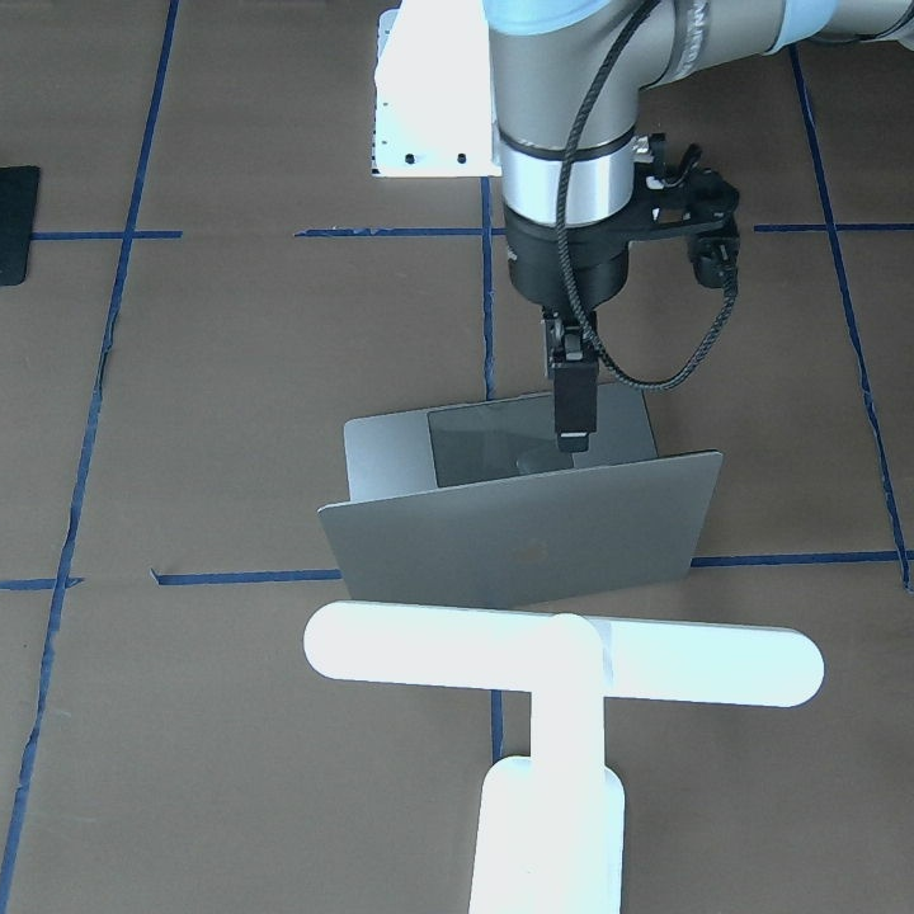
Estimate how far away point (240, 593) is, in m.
0.815
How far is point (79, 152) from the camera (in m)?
1.016
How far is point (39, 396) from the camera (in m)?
0.888
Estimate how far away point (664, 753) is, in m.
0.775
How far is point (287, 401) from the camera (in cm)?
89.7
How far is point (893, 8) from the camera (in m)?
0.645
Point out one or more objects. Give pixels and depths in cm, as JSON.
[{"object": "grey laptop", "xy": [550, 498], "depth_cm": 66.4}, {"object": "white desk lamp", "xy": [550, 828], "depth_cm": 42.2}]
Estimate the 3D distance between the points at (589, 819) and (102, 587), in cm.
58.7
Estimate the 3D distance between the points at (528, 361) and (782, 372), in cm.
27.2
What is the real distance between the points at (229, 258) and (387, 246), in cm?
17.4
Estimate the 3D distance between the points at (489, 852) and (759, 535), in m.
0.384
